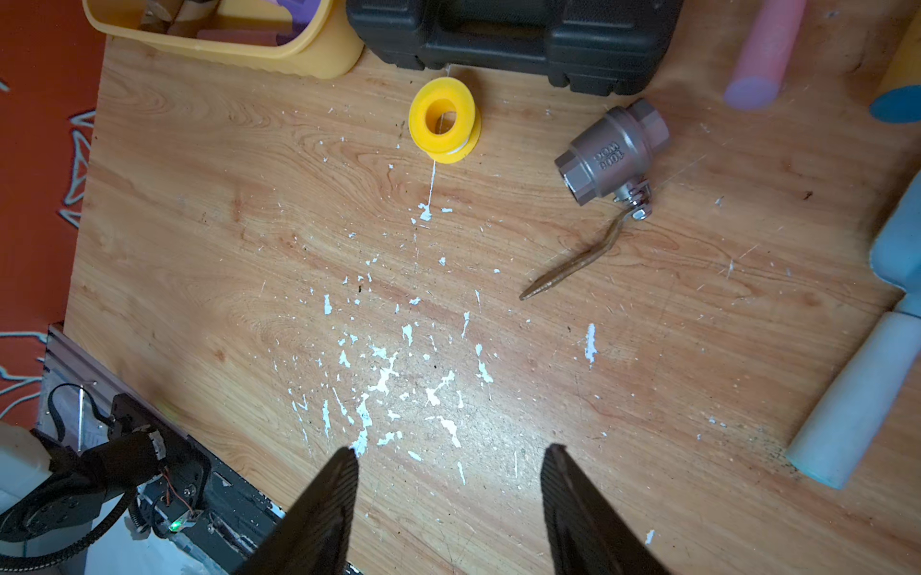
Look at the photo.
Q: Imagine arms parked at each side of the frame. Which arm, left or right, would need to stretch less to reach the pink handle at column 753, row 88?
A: Right.
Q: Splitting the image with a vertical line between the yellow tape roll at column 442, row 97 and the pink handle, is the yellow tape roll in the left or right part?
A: Left.
